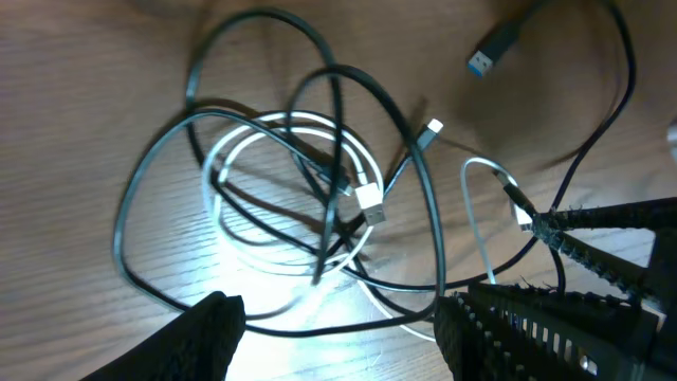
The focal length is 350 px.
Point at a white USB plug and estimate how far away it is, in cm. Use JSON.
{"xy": [369, 198], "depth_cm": 23.9}
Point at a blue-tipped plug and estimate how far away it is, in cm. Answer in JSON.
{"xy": [494, 53], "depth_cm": 23.9}
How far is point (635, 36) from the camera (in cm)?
27.8
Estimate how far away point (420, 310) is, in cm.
28.4
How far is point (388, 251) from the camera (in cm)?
26.0
